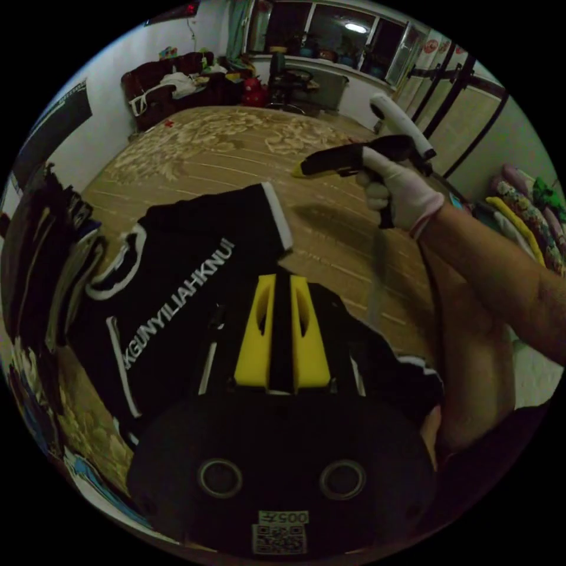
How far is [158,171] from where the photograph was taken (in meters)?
0.33

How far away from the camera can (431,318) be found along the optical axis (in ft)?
1.02

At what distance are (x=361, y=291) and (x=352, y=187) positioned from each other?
12.06 inches

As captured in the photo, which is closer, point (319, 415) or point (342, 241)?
point (319, 415)

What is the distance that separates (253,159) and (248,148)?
0.08 metres

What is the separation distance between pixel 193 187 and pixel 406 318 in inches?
22.52

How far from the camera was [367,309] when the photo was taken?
0.28 metres

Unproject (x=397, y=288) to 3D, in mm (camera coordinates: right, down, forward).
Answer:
(242, -1, 313)

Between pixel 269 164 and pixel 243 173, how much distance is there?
0.273 ft

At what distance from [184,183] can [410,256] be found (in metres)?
0.60

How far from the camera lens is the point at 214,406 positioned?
47mm

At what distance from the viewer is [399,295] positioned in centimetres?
30.9

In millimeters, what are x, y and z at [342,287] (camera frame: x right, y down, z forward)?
(103, -2, 290)

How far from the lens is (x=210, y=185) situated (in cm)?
32.8

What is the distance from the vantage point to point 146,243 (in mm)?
245

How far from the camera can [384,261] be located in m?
0.33

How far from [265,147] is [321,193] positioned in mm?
261

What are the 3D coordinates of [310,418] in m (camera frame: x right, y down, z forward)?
(0.008, 0.043, 0.045)

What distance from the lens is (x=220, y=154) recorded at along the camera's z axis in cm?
37.1

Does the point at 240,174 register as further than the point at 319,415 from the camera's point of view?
Yes
